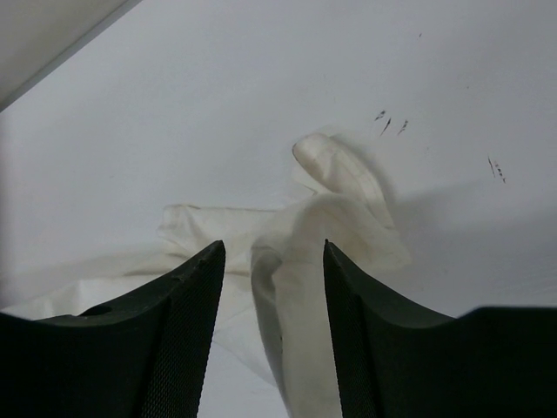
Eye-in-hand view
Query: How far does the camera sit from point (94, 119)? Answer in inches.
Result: Roughly 18.1 in from the viewpoint.
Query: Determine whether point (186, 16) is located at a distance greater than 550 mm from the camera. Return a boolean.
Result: false
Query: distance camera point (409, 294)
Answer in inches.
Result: Roughly 10.5 in.
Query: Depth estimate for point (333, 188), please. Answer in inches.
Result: 11.6 in from the camera.
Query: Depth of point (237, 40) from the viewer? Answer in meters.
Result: Around 0.370 m.
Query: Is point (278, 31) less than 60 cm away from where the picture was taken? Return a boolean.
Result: true
